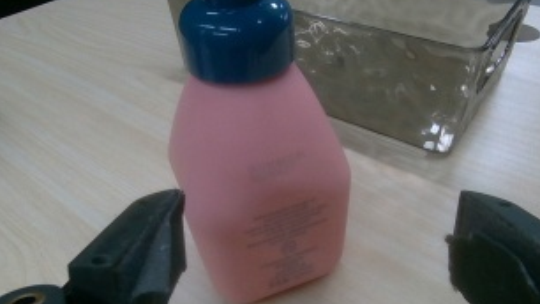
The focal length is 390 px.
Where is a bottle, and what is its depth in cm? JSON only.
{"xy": [260, 165], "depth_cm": 13.5}
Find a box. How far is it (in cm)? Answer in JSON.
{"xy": [405, 36], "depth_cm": 22.1}
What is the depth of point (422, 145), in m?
0.27
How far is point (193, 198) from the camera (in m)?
0.15
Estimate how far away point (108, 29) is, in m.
0.45
